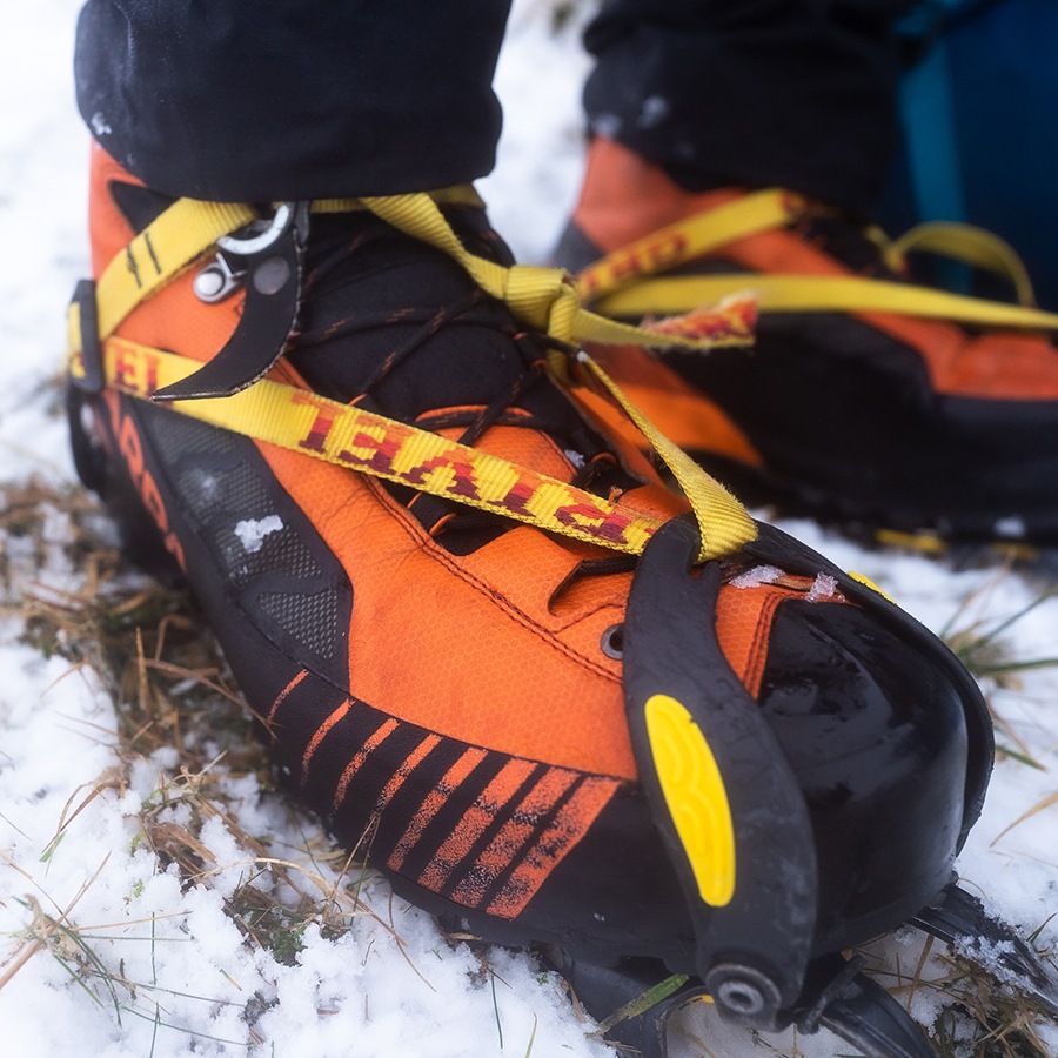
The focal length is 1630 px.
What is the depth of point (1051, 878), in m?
0.446
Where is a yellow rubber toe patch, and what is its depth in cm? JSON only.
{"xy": [694, 796], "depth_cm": 36.8}
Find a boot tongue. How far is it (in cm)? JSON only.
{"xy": [424, 337], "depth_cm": 45.3}
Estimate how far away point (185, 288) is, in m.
0.464
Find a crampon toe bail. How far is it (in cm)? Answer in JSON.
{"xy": [798, 783], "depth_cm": 36.6}
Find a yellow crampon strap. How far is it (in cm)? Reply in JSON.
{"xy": [403, 440], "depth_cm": 42.9}
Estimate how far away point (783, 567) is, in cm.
41.1
